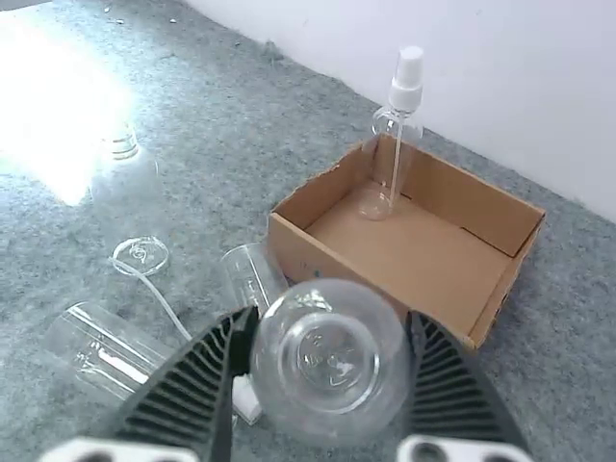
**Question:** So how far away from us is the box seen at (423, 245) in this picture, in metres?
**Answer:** Approx. 0.375 metres.

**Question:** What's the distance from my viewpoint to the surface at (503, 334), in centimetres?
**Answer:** Approx. 32.6 centimetres.

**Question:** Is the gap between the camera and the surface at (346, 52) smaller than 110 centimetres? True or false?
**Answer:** True.

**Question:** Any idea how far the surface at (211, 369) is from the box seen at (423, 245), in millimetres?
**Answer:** Approx. 300 millimetres.

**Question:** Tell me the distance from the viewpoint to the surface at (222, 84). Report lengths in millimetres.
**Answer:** Approx. 516 millimetres.

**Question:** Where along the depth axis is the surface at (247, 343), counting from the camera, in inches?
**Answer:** Approx. 4.6 inches.

